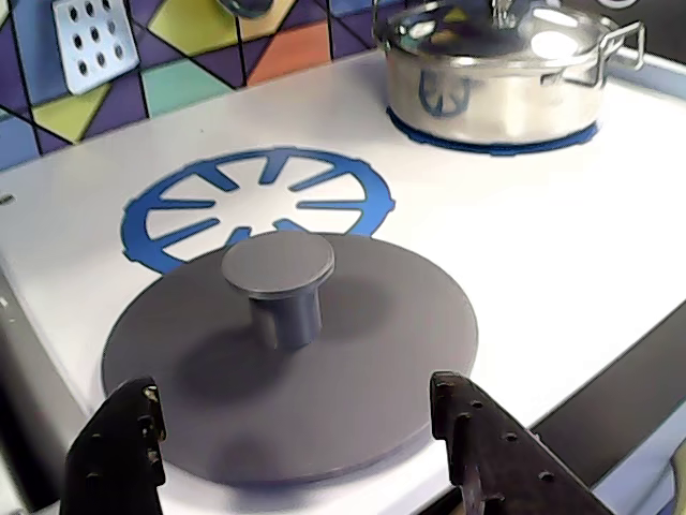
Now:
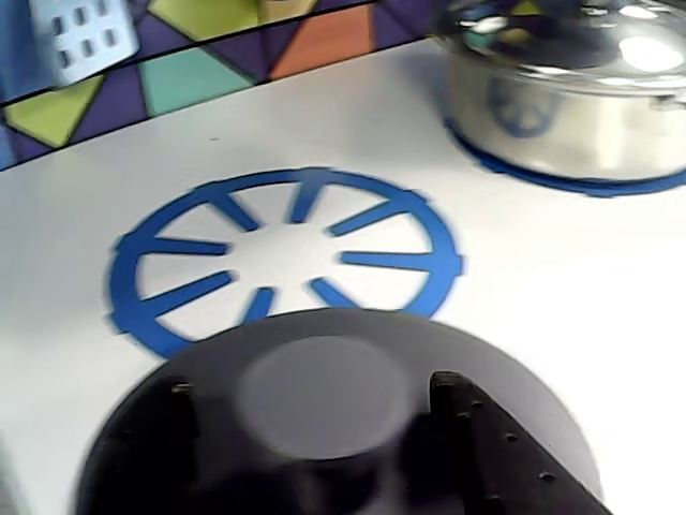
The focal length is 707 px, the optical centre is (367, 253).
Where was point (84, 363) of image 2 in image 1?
[107, 278]
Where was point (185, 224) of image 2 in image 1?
[180, 189]
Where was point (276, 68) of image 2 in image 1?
[250, 76]
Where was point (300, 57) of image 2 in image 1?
[271, 66]
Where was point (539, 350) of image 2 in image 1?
[441, 255]
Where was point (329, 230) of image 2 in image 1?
[290, 187]
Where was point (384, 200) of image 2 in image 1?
[332, 165]
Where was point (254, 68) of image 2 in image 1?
[233, 76]
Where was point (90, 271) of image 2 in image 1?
[108, 223]
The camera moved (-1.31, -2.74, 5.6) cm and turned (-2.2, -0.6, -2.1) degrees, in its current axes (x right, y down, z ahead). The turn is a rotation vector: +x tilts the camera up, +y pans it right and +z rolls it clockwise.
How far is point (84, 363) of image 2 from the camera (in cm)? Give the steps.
Match in image 1: (107, 278)
Lens distortion: too large to triangulate
Depth by eye ≈ 15.2 cm
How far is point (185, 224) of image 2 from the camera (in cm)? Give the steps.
Match in image 1: (180, 189)
Lens distortion: small
Without the rotation = (180, 189) rotated by (2.2, 0.6, 2.1) degrees = (190, 155)
Disparity in y = 155 - 224 = -69 px
Pixels from centre = 155 - 253 = -98 px
Depth = (focal length * move down - pixels from centre * move ahead) / disparity = (707 * (-2.74) - (-98) * 5.6) / (-69) = (-1937.18 - (-548.8)) / (-69) = -1388.38 / (-69) = 20.1 cm
